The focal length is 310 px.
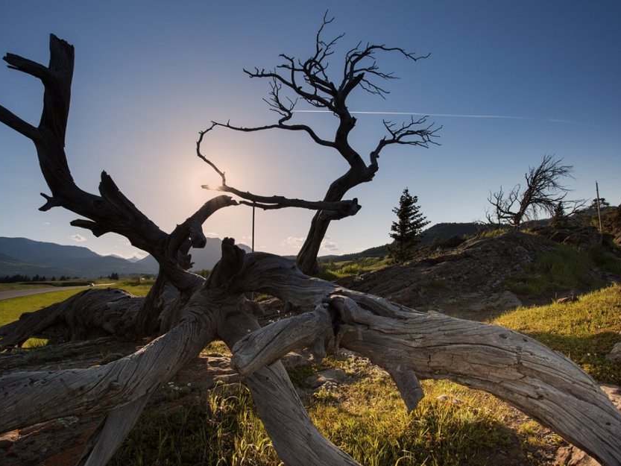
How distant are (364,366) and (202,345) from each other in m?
3.52

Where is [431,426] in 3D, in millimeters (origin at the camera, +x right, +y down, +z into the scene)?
(1567, 2495, 3945)

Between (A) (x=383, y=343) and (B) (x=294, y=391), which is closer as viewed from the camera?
(A) (x=383, y=343)

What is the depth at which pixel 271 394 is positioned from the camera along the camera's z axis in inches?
139

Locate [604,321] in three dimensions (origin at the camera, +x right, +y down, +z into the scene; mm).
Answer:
(5855, 1771, 5879)

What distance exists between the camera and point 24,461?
352cm

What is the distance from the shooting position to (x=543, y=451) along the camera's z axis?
3.35 metres

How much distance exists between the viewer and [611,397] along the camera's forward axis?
3698 mm

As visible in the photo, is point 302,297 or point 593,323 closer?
point 302,297

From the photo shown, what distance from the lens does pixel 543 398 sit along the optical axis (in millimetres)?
2209

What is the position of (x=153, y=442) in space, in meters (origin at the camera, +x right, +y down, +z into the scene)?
(-1.90, 2.55, 3.92)

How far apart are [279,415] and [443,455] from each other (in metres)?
1.91

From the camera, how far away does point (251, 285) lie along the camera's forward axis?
4.92 meters

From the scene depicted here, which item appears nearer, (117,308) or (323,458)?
(323,458)

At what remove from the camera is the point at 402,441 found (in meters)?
3.75

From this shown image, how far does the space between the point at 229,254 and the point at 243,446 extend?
2.44m

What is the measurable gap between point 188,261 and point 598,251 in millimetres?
19916

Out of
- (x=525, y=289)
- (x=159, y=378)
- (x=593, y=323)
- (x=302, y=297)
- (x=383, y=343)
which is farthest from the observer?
(x=525, y=289)

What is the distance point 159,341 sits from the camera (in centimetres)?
384

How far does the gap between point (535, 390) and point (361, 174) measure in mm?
6640

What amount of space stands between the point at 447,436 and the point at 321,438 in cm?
172

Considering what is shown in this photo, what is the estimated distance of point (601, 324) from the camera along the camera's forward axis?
19.0 ft

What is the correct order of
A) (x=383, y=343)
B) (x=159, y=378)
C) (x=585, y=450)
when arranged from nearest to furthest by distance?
(x=585, y=450), (x=383, y=343), (x=159, y=378)
